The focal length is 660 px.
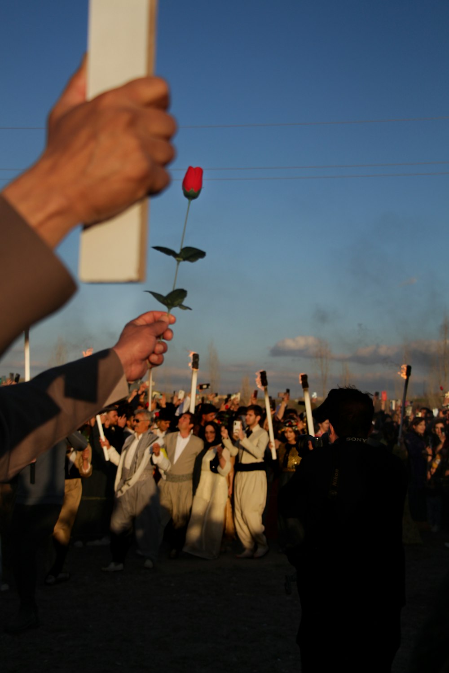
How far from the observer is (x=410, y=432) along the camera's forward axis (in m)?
12.6

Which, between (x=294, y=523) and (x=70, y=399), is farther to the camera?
(x=294, y=523)

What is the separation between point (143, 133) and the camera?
2.47ft

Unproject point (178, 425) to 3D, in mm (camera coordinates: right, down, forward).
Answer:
(-710, 1367, 10180)

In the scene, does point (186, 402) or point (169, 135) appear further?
point (186, 402)

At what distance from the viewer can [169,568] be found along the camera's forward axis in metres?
9.08

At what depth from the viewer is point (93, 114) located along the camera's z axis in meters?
0.75

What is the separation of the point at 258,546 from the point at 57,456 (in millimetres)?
4374

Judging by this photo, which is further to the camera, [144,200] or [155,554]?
[155,554]

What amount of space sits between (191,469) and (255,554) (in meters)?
1.58

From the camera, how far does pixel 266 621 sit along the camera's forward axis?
21.6 ft

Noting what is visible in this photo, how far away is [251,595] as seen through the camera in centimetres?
754

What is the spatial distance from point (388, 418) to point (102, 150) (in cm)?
2191

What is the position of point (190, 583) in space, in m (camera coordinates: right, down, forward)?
(-0.43, 3.07, 8.19)

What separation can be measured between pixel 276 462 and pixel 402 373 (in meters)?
2.34

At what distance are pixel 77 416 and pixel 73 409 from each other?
0.9 inches

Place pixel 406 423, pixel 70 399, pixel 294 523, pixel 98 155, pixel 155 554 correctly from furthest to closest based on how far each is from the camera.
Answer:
pixel 406 423
pixel 155 554
pixel 294 523
pixel 70 399
pixel 98 155

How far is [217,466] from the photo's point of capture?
10.1 meters

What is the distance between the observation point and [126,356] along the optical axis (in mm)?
1838

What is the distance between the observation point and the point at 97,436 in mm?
10734

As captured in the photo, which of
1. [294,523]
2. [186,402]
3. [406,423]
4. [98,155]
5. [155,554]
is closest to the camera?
[98,155]

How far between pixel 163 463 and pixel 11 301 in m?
8.88

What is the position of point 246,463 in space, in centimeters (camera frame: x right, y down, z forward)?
(34, 194, 1009)
